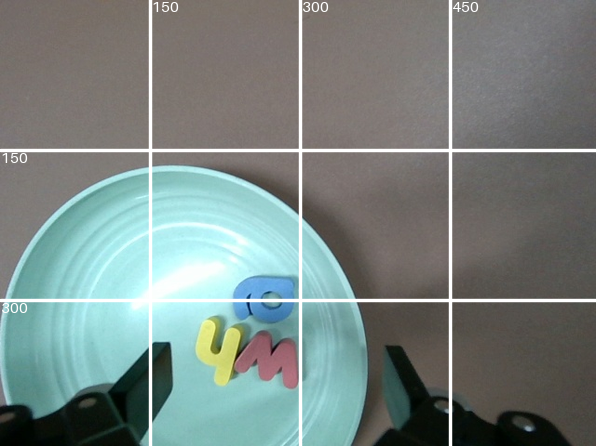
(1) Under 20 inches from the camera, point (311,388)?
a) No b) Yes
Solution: b)
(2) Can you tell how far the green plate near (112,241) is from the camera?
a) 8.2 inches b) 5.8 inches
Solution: a)
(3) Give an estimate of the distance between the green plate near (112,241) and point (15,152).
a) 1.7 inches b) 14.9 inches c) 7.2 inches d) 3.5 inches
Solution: d)
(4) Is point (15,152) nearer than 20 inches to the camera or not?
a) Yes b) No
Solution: a)
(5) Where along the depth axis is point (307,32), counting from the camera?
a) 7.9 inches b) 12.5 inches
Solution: a)
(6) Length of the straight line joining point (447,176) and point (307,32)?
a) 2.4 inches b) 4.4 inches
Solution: b)
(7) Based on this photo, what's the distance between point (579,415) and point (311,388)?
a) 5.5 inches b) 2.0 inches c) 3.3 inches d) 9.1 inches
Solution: a)
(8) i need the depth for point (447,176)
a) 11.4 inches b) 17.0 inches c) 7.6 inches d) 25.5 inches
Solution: c)
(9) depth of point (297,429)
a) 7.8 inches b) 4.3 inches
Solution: a)
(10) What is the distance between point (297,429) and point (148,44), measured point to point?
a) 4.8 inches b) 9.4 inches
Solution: b)
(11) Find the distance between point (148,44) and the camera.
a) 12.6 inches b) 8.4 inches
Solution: b)
